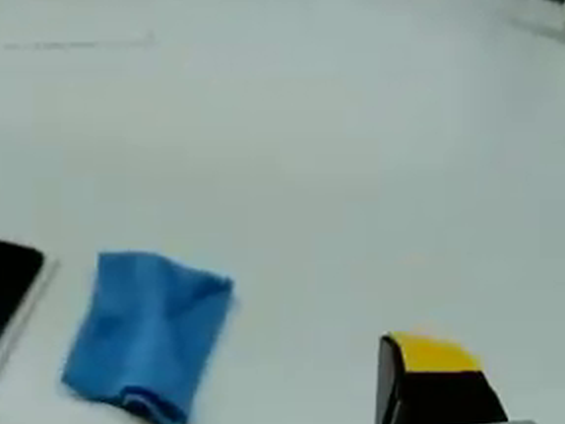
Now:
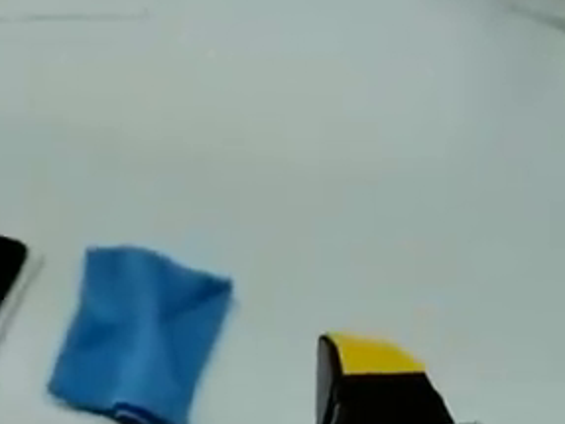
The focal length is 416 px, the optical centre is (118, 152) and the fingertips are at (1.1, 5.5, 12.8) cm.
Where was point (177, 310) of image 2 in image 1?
[182, 307]
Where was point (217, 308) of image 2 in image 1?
[219, 305]
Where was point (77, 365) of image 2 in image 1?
[89, 358]
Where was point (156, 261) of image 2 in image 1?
[163, 264]
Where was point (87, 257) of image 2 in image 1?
[99, 261]
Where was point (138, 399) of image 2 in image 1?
[144, 383]
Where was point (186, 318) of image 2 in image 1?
[190, 314]
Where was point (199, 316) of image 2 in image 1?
[203, 312]
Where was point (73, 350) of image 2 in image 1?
[85, 344]
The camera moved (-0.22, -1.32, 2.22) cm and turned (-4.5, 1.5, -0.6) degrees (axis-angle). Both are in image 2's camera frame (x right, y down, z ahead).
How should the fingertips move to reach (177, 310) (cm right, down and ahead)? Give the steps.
Same point in image 1: (182, 307)
Lens distortion: small
Without the rotation = (182, 307) rotated by (4.5, -1.5, 0.6) degrees = (168, 271)
Disparity in y = 271 - 310 = -39 px
Pixels from centre = 271 - 152 = 119 px
Depth = (focal length * move down - pixels from centre * move ahead) / disparity = (416 * (-1.32) - 119 * 2.22) / (-39) = (-549.12 - 264.18) / (-39) = -813.3 / (-39) = 20.9 cm
Right of the camera ≈ 3.1 cm
Down from the camera ≈ 8.4 cm
From the fingertips = (right, down, depth) - fingertips = (3.1, 8.4, 20.9) - (1.1, 5.5, 12.8) = (2.0, 2.9, 8.1) cm
Between the fingers? no
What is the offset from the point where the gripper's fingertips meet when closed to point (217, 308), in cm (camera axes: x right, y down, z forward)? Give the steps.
Same point in image 1: (219, 305)
Lens distortion: large, but it has little effect on this depth
Without the rotation = (219, 305) rotated by (4.5, -1.5, 0.6) degrees = (204, 269)
Disparity in y = 269 - 308 = -39 px
Pixels from centre = 269 - 152 = 117 px
Depth = (focal length * move down - pixels from centre * move ahead) / disparity = (416 * (-1.32) - 117 * 2.22) / (-39) = (-549.12 - 259.74) / (-39) = -808.86 / (-39) = 20.7 cm
Right of the camera ≈ 5.3 cm
Down from the camera ≈ 8.4 cm
From the fingertips = (right, down, depth) - fingertips = (5.3, 8.4, 20.7) - (1.1, 5.5, 12.8) = (4.2, 2.9, 7.9) cm
Between the fingers? no
